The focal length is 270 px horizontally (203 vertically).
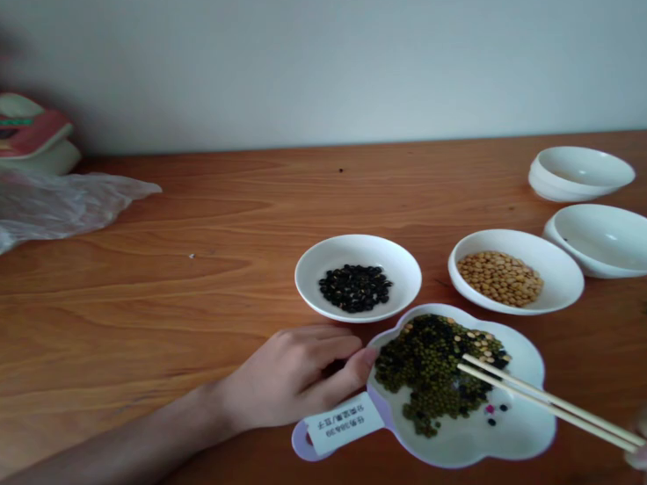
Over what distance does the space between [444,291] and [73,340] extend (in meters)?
0.39

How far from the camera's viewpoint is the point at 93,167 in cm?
48.4

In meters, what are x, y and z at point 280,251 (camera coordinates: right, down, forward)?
(-0.052, 0.016, 0.343)

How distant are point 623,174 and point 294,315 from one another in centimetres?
48.1

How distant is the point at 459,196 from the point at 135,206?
1.547ft

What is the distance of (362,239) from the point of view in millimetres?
276

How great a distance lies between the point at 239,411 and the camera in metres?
0.19

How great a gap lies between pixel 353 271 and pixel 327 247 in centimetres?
4.9

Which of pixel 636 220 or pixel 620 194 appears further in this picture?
pixel 620 194

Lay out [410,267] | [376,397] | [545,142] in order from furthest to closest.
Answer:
[545,142] → [410,267] → [376,397]

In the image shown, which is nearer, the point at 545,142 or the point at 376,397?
the point at 376,397

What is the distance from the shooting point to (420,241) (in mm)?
338

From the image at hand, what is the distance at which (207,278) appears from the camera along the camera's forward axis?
1.056 ft

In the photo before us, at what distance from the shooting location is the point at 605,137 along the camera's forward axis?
1.651ft

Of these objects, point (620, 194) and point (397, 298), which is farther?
point (620, 194)

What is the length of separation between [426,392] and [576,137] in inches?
26.18

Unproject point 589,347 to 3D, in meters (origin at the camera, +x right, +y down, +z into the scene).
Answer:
(0.254, 0.134, 0.234)

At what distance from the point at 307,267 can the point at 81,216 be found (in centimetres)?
32.2

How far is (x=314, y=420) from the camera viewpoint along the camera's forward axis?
18.2 cm

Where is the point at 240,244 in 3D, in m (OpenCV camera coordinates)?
(-0.105, 0.005, 0.356)

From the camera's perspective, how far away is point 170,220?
1.295 ft

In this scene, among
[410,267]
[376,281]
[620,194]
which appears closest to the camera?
[410,267]

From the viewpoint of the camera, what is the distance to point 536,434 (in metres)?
0.17
